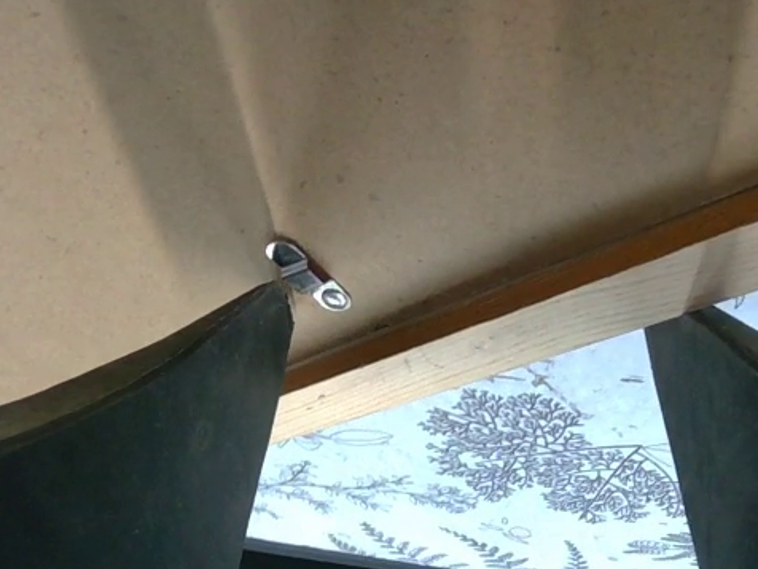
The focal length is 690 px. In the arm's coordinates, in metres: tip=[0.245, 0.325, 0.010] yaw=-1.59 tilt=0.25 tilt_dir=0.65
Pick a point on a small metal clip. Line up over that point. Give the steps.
Small metal clip: at (311, 282)
Where the gripper would land: (466, 299)
Gap right in the image ≈ -0.033 m
Gap up in the image ≈ 0.003 m
Image right, in the arm's axes = (cos(yaw), sin(yaw)) = (cos(-1.59), sin(-1.59)) = (-0.019, -1.000)
Image up, in the arm's axes = (-sin(yaw), cos(yaw)) = (1.000, -0.019)
Move = gap right × image right + gap up × image up = -0.033 × (-0.019, -1.000) + 0.003 × (1.000, -0.019) = (0.004, 0.033) m
Goal = tip + move = (0.245, 0.325) + (0.004, 0.033) = (0.249, 0.358) m
Distance to move = √(0.004² + 0.033²) = 0.033 m
Lined up already (within 0.02 m)? 0.033 ≥ 0.02, so no
